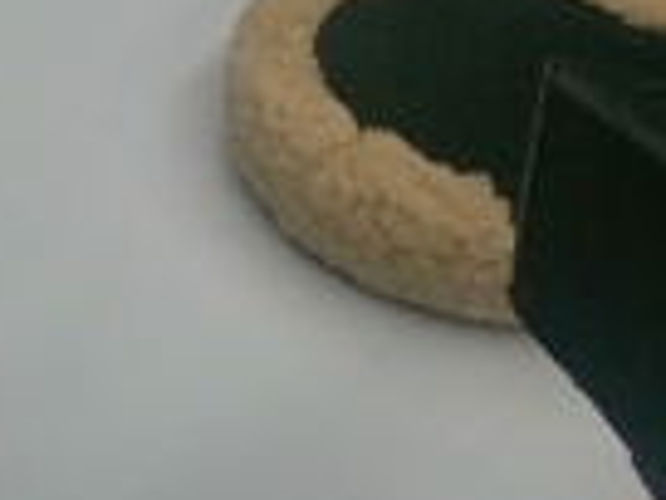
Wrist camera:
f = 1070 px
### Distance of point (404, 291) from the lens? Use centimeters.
roughly 23.3 centimeters

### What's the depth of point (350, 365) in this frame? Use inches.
roughly 8.9 inches

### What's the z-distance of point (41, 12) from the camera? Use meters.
roughly 0.307 meters

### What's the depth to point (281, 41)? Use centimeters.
roughly 26.5 centimeters

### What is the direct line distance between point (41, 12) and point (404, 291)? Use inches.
roughly 5.8 inches

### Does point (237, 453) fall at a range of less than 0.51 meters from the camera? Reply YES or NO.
YES

